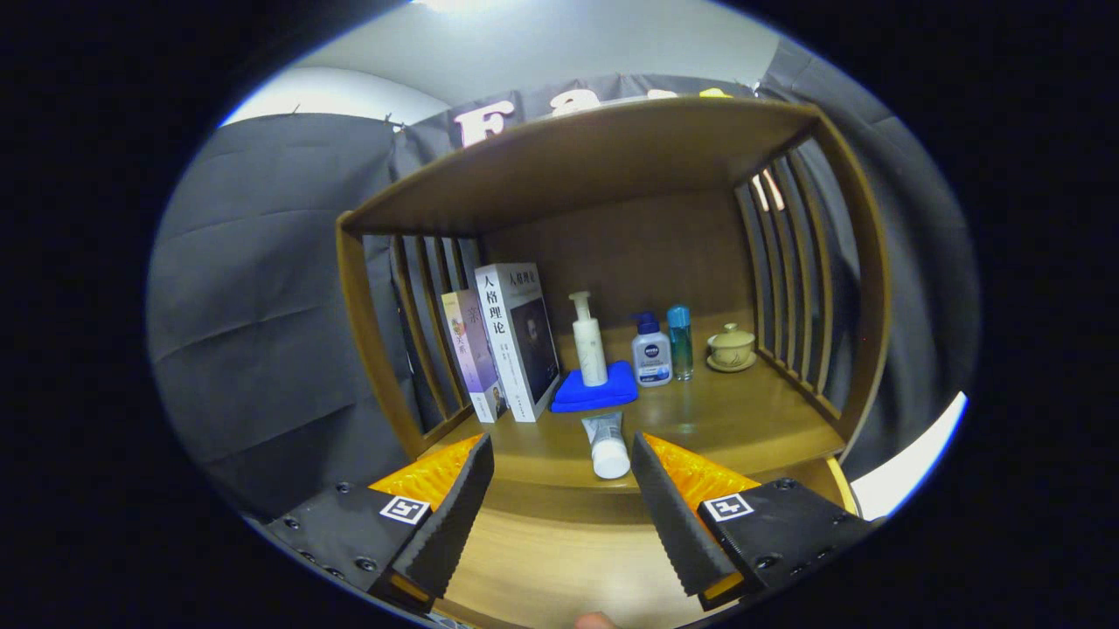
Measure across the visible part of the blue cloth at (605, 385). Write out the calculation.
Physical size ~ 12.8 cm
Opposite edges: (555, 396), (634, 380)
Apparent size = sqrt((634 - 555)**2 + (396 - 380)**2) = 81 px
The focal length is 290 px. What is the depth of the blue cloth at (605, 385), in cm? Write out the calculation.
Distance = focal length * physical size / apparent size = 290 * 12.8 / 81 = 45.8 cm
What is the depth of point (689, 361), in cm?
43.5
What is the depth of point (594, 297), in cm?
54.3
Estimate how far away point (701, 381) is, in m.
0.422
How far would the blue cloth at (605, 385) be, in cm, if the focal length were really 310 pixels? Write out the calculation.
Distance = focal length * physical size / apparent size = 310 * 12.8 / 81 = 49.0 cm
